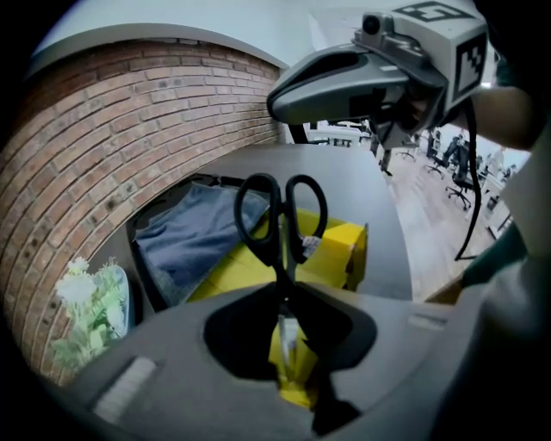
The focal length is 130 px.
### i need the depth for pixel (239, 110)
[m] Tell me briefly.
Roughly 0.705 m.

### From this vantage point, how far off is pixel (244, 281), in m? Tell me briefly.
About 0.163 m.

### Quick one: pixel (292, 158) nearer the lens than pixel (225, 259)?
no

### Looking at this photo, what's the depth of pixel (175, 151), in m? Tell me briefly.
Maybe 0.462 m.

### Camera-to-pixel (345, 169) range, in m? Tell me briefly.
I'd estimate 0.422 m.

